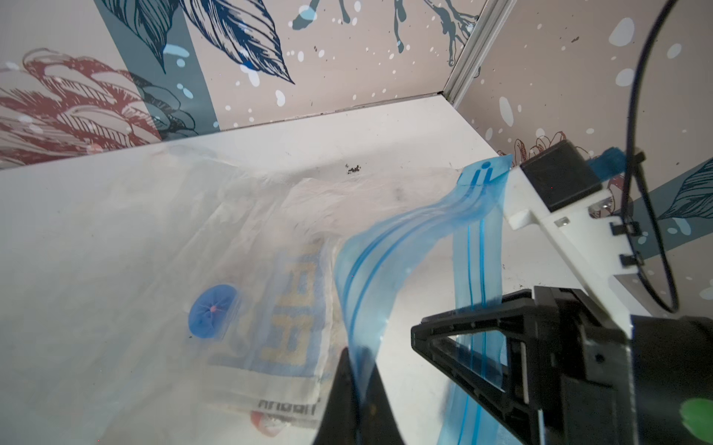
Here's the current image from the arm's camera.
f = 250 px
**What's the depth of the vacuum bag at (154, 231) in this frame?**
31.1 centimeters

**What distance is the round blue valve at (211, 311) from the camera at?**
27.8 centimeters

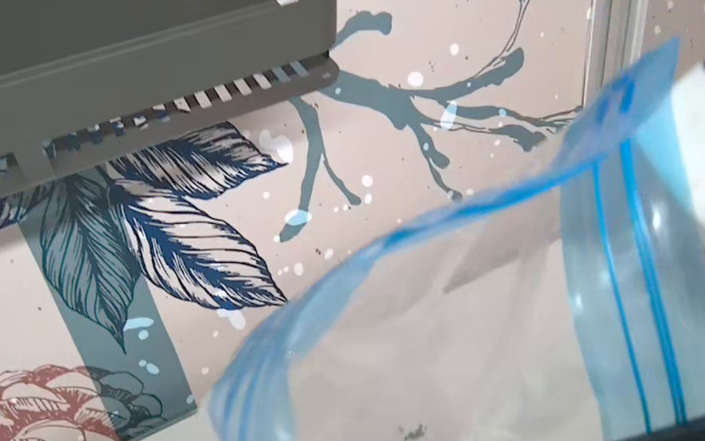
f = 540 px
**What's the depth of point (501, 34) in this frame?**
61.4 centimeters

**What distance is point (332, 91) from the camera at?**
54.6 centimeters

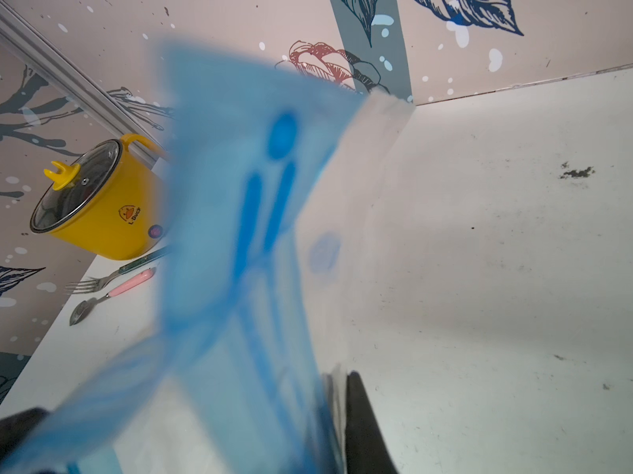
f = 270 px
**What's the depth of point (380, 58) in this frame?**
38.6 centimeters

**What distance is point (87, 244) from the camera at?**
45.0 centimeters

